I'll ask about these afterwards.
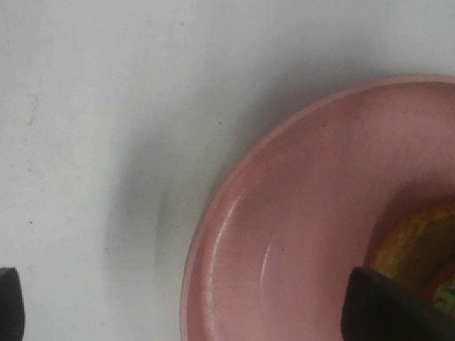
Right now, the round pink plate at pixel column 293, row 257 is 4.5 inches from the gripper tips.
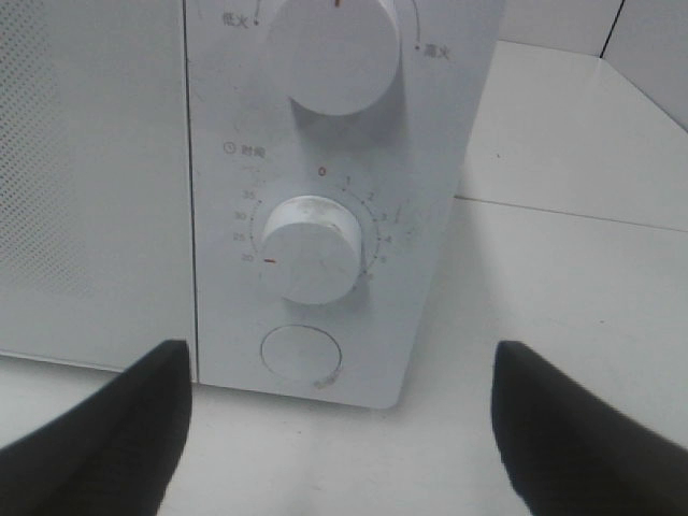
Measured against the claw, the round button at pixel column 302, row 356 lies left.
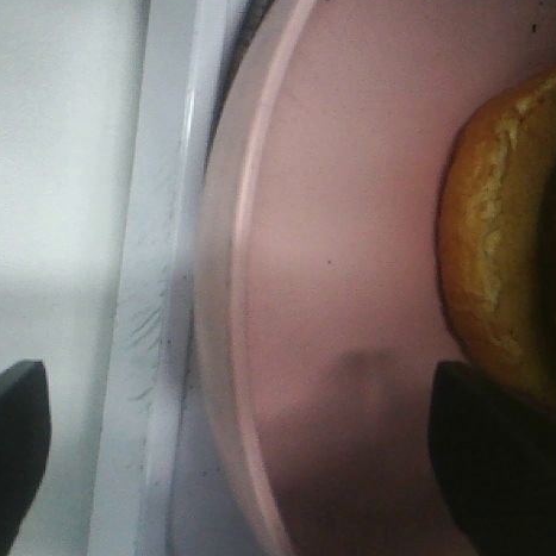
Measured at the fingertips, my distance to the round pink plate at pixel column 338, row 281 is 2.2 inches.
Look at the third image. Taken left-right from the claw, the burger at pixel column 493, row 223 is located 2.9 inches right.
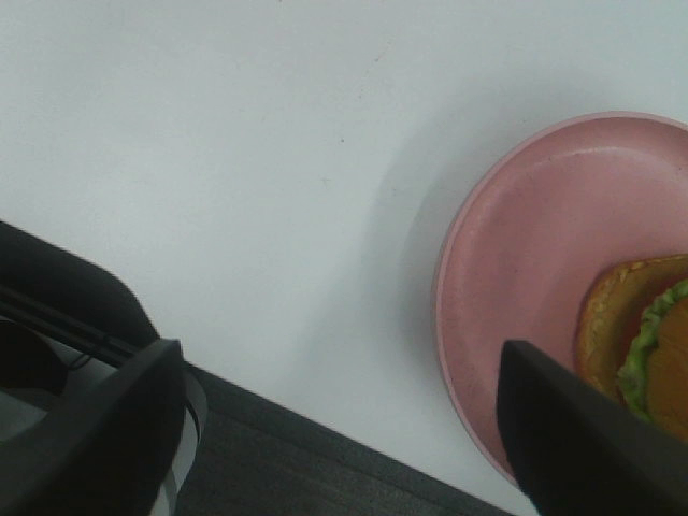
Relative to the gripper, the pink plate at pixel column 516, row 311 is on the right.
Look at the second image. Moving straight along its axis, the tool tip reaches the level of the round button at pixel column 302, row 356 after 4.1 inches.
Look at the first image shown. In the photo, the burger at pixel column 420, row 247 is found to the right of the gripper.
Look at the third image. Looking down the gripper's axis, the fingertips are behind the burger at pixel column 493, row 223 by 2.5 inches.
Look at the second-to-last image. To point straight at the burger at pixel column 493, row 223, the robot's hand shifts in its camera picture up.
